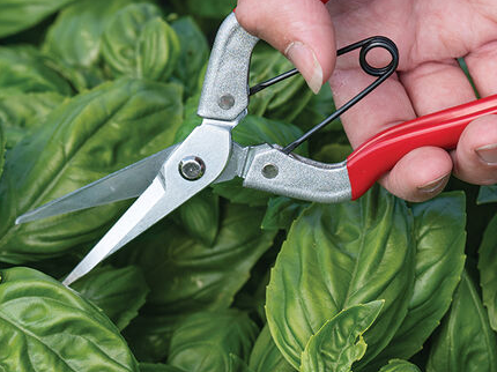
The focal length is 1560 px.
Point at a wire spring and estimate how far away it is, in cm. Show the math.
Location: (361, 95)
Edges: (282, 149), (398, 47)
Span in the image = √((398 − 282)² + (149 − 47)²) = 154 px
Physical span ≈ 5.1 cm
Depth = focal length × physical span / span in the image = 1560 × 5.1 / 154 = 51.7 cm
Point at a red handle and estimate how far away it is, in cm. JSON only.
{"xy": [460, 117], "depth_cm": 49.1}
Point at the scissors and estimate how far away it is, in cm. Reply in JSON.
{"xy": [280, 161], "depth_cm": 49.5}
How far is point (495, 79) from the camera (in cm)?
55.4
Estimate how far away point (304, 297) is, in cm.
48.1
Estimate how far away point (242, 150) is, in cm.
50.0
